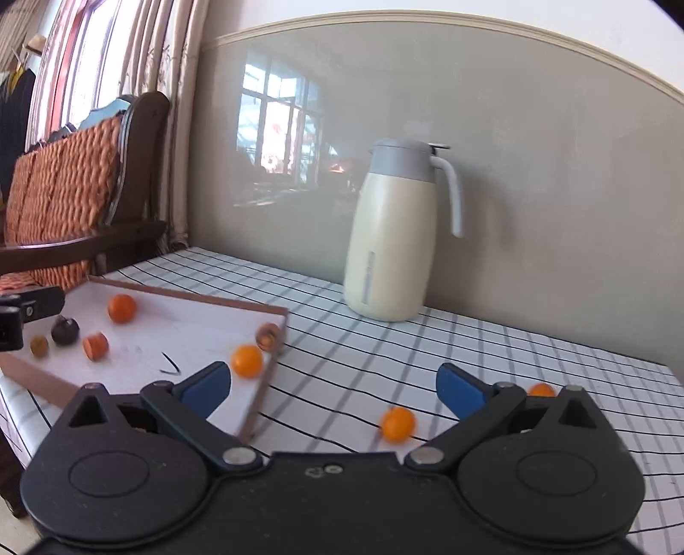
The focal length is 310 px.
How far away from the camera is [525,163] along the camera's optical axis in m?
0.453

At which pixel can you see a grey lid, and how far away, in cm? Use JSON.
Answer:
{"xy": [402, 162], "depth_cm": 42.0}

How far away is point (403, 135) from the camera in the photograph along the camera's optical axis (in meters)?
0.528

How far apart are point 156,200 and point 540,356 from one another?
36.02 inches

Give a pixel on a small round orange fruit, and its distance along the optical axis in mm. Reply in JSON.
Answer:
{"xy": [398, 424], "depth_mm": 257}

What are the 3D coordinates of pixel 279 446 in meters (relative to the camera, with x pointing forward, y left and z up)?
(0.248, 0.046, -0.133)

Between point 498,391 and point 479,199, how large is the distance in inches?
19.96

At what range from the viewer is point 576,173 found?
0.415 m

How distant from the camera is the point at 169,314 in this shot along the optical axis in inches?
15.81

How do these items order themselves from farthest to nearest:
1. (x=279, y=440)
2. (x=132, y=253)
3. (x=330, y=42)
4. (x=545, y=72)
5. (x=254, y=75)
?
(x=132, y=253) → (x=254, y=75) → (x=330, y=42) → (x=545, y=72) → (x=279, y=440)

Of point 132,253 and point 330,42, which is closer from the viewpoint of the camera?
point 330,42

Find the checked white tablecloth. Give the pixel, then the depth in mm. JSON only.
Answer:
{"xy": [492, 354], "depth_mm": 423}

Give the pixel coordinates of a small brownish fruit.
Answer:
(39, 345)

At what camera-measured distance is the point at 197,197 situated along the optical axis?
759mm

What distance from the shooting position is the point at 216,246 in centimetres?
77.5

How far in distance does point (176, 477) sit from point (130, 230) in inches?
29.18

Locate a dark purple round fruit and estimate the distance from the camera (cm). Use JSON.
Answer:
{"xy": [65, 330], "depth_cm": 29.8}

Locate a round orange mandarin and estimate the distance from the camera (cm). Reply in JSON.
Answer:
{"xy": [122, 308], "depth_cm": 36.8}

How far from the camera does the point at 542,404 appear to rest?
0.074 metres

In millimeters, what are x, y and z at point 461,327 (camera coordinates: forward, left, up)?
(497, -211, -60)

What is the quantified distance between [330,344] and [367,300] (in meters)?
0.102

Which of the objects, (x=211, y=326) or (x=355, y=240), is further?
(x=355, y=240)

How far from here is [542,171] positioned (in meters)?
0.444
